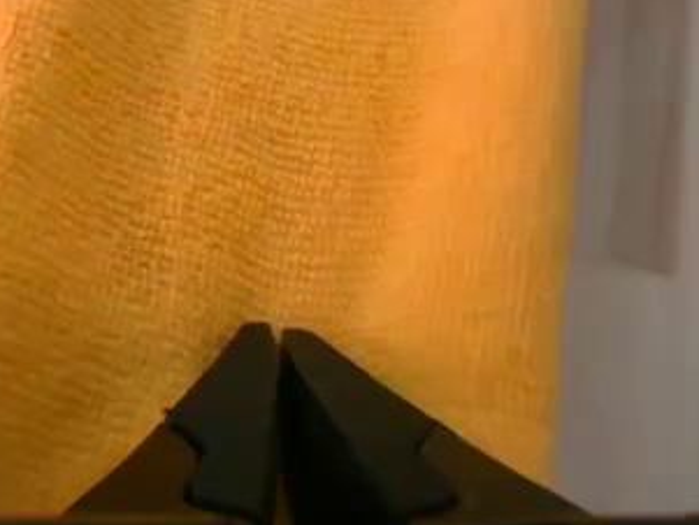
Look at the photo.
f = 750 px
The spot at pixel (447, 221) lies at roughly 109 millimetres from the camera.
Measured point to point, the spot at pixel (683, 177) and the spot at pixel (639, 405) are 36 millimetres apart.
The distance from the camera to the spot at pixel (525, 279) is 106 millimetres.
The real-world distance between the spot at pixel (310, 212) and the spot at pixel (219, 282) is approximately 17 millimetres.
The range from the camera to the spot at pixel (310, 212) is 110 millimetres.
Between the spot at pixel (525, 279) and the spot at pixel (391, 105), the distance is 33 millimetres.
The distance from the camera to the spot at pixel (639, 405) is 111 millimetres.
From the lens, the spot at pixel (219, 282) is about 105 millimetres away.
